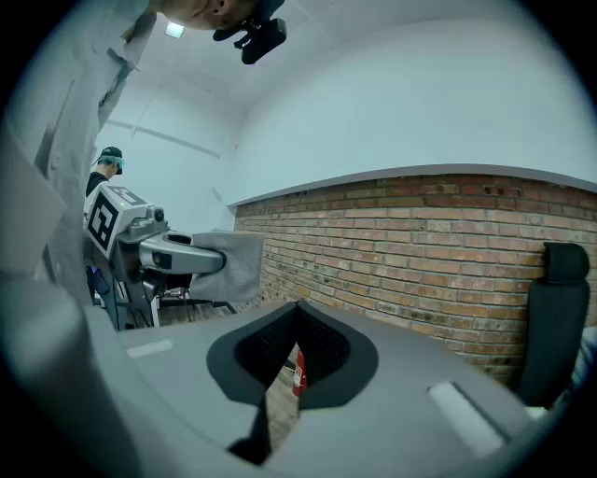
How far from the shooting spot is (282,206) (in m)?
1.229

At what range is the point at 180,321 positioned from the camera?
1.188 meters

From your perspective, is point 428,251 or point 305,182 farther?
point 305,182

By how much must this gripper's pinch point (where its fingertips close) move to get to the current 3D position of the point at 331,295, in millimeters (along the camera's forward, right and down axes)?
(697, 202, 306)

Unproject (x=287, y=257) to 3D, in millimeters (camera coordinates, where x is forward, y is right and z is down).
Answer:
(1101, -91, 167)

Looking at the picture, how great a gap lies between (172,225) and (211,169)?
947 millimetres

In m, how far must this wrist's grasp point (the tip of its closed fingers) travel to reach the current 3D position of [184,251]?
0.136

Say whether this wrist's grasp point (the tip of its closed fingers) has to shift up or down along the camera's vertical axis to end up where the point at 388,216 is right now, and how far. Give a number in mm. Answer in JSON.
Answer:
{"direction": "up", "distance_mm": 154}

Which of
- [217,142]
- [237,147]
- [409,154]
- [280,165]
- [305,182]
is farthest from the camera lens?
[237,147]

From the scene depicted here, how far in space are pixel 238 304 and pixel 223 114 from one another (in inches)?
117.86

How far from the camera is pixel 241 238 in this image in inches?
7.05

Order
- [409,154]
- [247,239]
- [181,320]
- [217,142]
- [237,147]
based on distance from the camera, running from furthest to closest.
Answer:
[237,147] > [217,142] > [181,320] > [409,154] > [247,239]

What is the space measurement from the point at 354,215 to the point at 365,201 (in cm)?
10.1

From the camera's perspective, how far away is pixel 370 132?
592 mm

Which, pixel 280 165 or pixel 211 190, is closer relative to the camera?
pixel 280 165

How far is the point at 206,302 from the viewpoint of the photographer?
178.8 centimetres

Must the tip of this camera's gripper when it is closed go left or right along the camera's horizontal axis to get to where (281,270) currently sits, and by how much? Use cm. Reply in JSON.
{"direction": "left", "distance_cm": 14.1}

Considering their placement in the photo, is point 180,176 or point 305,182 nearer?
point 305,182

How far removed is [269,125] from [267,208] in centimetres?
98.8

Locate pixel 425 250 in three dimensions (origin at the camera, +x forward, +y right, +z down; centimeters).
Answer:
(51.0, 57.1, 6.6)

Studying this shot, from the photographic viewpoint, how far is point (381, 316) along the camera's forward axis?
0.597m

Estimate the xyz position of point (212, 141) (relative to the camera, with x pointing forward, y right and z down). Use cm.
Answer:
(169.9, -131.9, -143.4)

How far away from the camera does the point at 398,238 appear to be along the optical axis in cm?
60.1

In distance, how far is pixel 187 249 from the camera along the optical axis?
142 millimetres

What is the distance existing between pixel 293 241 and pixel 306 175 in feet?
1.597

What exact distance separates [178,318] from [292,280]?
5.055 feet

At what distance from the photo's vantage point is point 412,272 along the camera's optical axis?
0.537 meters
